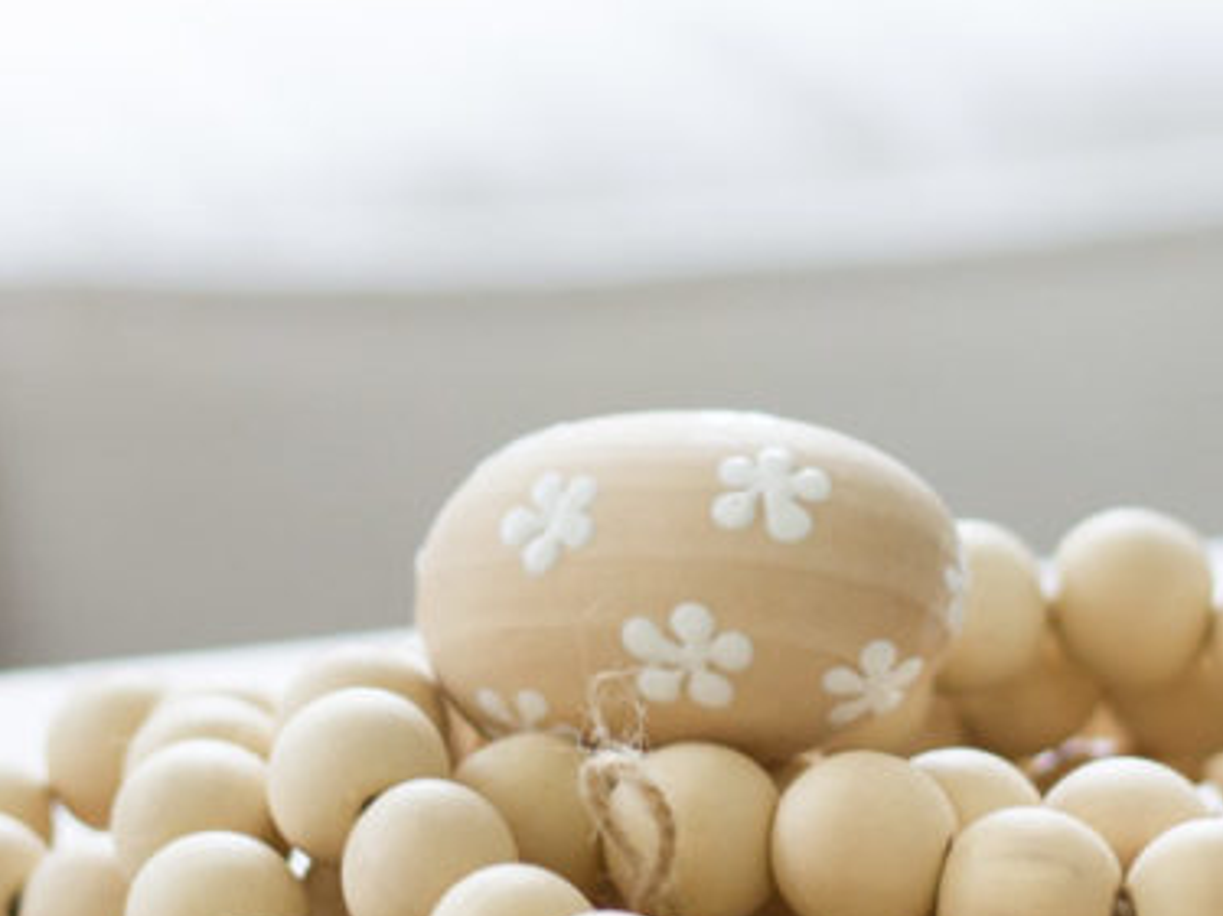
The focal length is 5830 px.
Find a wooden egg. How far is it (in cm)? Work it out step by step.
Location: (689, 585)
Edge pixels: (415, 585), (957, 585)
Apparent size = 957 - 415 = 542 px
Physical size ≈ 6.2 cm
Depth = focal length · physical size / apparent size = 5830 · 6.2 / 542 = 66.7 cm
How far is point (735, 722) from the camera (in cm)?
66.6
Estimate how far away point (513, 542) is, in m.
0.673
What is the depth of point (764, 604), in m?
0.661
